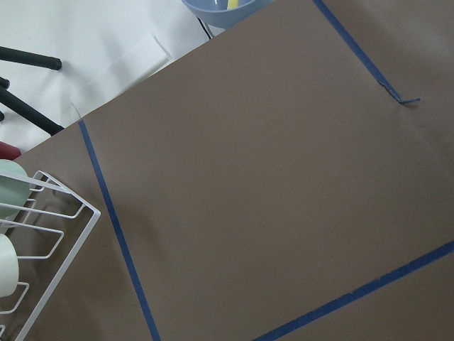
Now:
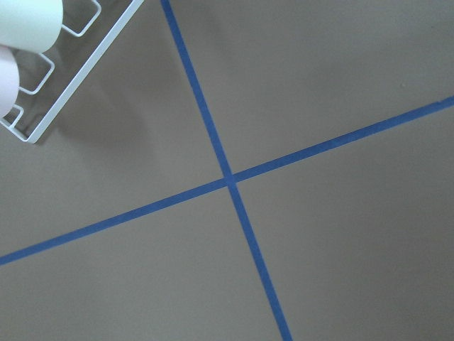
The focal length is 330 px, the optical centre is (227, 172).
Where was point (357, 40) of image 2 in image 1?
[269, 240]
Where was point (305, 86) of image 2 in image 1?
[230, 286]
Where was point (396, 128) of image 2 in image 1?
[315, 323]
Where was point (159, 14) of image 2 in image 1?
[110, 230]
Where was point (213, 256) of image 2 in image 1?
out of view
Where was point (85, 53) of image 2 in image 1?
[53, 269]
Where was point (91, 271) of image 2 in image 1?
out of view
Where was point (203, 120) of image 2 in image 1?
[147, 324]
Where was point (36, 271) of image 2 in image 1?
out of view
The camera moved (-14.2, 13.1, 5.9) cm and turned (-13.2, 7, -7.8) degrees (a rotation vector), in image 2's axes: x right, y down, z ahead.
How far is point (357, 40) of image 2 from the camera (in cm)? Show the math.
In image 1: (269, 240)
Lens distortion: small
Corrected for the turn = (269, 240) rotated by (13.2, -7, 7.8) degrees = (224, 165)
Parallax in x = 224 - 357 = -133 px
Pixels from centre = 224 - 227 = -3 px
Depth = (focal length * move right - pixels from centre * move ahead) / parallax = (330 * (-14.2) - (-3) * 5.9) / (-133) = (-4686 - (-17.7)) / (-133) = -4668.3 / (-133) = 35.1 cm
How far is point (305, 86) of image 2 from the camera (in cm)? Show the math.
In image 1: (230, 286)
Lens distortion: small
Corrected for the turn = (230, 286) rotated by (13.2, -7, 7.8) degrees = (180, 203)
Parallax in x = 180 - 305 = -125 px
Pixels from centre = 180 - 227 = -47 px
Depth = (focal length * move right - pixels from centre * move ahead) / parallax = (330 * (-14.2) - (-47) * 5.9) / (-125) = (-4686 - (-277.3)) / (-125) = -4408.7 / (-125) = 35.3 cm
